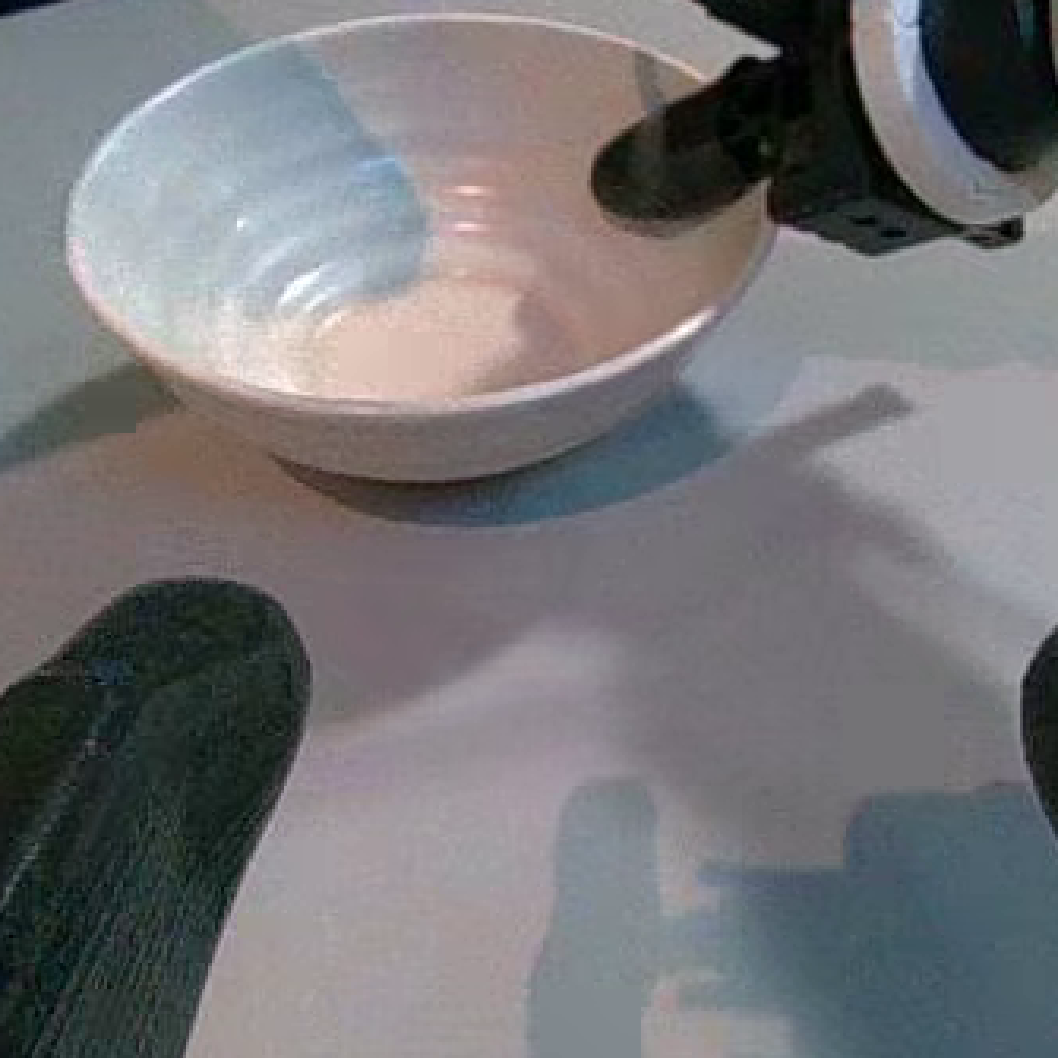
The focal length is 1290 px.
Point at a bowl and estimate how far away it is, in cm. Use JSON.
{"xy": [421, 235], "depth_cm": 35.9}
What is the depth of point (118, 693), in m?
0.075
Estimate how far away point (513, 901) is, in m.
0.229
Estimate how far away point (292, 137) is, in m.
0.344
